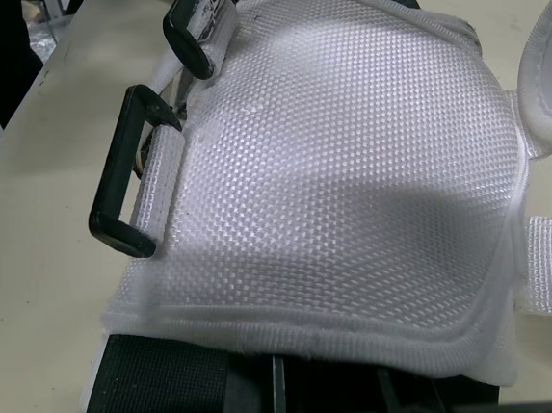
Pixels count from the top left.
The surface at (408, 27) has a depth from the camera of 9.1 cm.
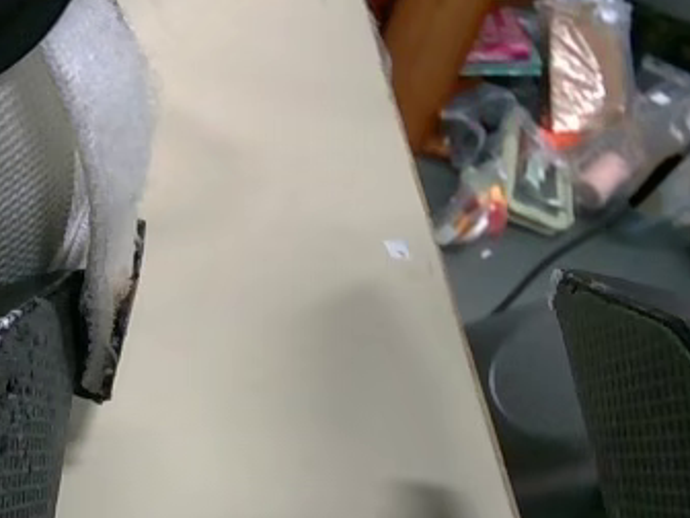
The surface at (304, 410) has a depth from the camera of 11.8 cm.
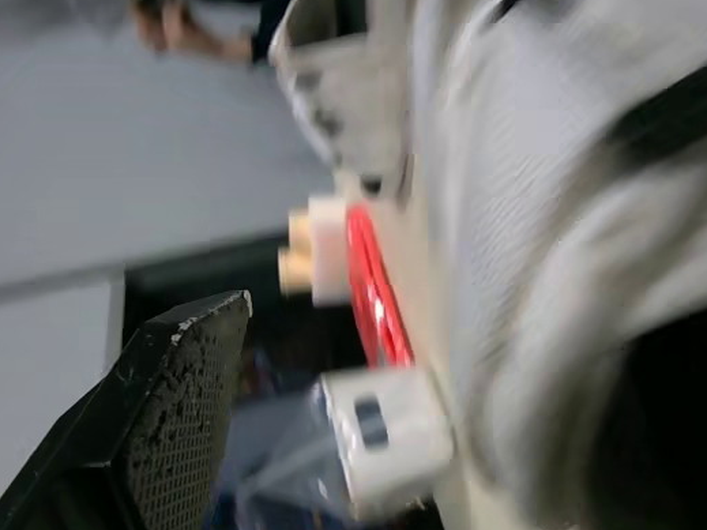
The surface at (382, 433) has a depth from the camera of 37.6 cm.
